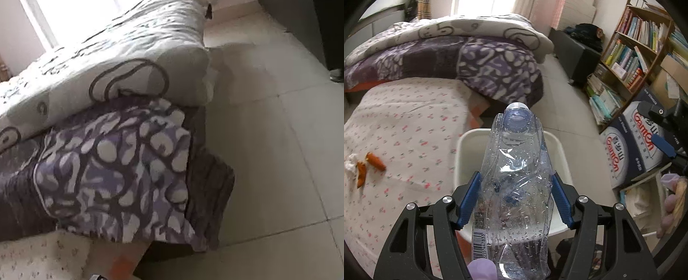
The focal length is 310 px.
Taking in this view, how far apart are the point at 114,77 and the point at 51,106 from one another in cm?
15.8

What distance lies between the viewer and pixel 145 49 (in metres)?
0.585

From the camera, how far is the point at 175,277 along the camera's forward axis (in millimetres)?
632

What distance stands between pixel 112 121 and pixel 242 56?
1171 millimetres

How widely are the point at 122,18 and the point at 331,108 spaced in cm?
104.4

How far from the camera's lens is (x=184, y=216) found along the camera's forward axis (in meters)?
0.472

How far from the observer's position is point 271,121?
97.1 cm

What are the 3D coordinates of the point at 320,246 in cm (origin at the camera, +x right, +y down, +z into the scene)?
(30.0, 21.1, 54.5)

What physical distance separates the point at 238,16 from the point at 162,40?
185.8 cm

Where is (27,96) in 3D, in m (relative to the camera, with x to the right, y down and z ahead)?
(-0.334, -0.109, 0.652)

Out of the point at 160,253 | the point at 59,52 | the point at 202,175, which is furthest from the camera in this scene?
the point at 59,52

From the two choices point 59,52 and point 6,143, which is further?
point 59,52

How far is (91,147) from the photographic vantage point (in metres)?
0.493

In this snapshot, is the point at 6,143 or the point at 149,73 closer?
the point at 149,73

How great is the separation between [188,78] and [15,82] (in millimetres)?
1344

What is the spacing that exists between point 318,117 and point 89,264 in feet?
2.559

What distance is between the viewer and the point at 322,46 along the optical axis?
92.6 centimetres

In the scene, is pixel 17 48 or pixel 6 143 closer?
pixel 6 143

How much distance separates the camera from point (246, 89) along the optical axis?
4.001 ft

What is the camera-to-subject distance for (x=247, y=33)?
184.5 centimetres

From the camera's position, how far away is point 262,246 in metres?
0.608

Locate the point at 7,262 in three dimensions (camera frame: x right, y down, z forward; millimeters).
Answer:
(-324, 211, 493)

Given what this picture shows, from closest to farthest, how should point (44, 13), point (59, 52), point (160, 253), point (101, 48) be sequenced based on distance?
point (160, 253) < point (101, 48) < point (59, 52) < point (44, 13)
